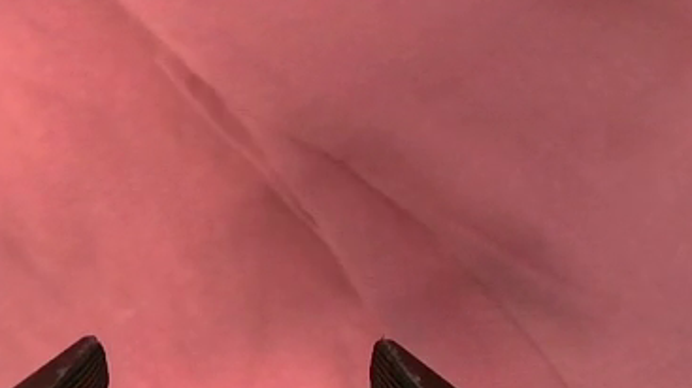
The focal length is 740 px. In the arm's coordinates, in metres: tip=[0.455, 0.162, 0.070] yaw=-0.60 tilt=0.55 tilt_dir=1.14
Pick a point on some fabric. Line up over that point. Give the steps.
Fabric: at (242, 100)
Spot straight below the gripper: (257, 272)
Gap right in the image ≈ -0.004 m
Gap up in the image ≈ 0.045 m
Image right, in the arm's axes = (cos(yaw), sin(yaw)) = (cos(-0.60), sin(-0.60)) = (0.825, -0.565)
Image up, in the arm's axes = (-sin(yaw), cos(yaw)) = (0.565, 0.825)
Move = gap right * image right + gap up * image up = -0.004 * (0.825, -0.565) + 0.045 * (0.565, 0.825) = (0.022, 0.039) m
Target = tip + move = (0.455, 0.162) + (0.022, 0.039) = (0.477, 0.201) m
Distance to move = sqrt(0.022^2 + 0.039^2) = 0.045 m
Lined up to begin with (within 0.02 m)? 0.045 >= 0.02, so no
